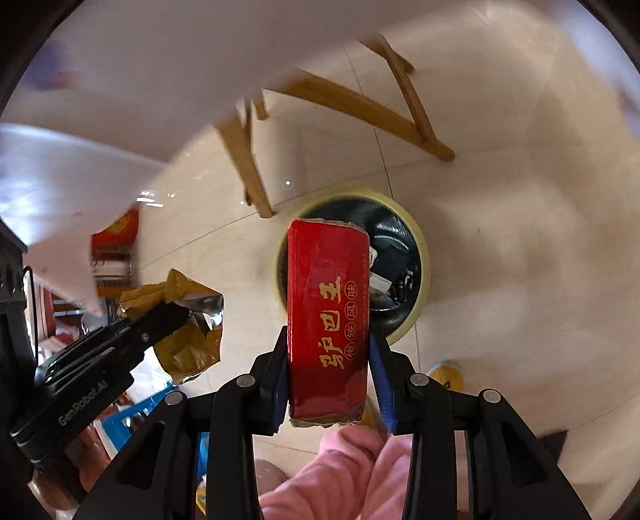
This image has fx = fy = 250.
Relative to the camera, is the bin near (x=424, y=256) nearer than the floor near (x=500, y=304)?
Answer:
yep
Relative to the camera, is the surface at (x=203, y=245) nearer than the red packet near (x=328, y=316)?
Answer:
nope
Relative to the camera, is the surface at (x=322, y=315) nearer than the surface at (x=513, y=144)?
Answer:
yep
